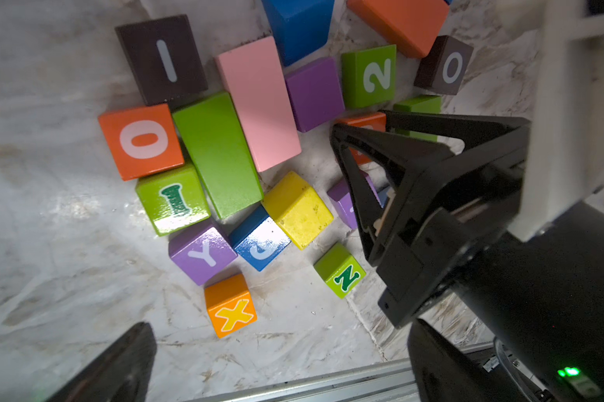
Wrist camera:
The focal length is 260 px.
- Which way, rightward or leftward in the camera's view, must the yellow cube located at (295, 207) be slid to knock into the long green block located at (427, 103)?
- Rightward
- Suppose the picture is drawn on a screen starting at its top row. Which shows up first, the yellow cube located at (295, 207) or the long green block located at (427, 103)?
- The long green block
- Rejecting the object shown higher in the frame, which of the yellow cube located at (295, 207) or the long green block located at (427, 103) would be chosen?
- The yellow cube
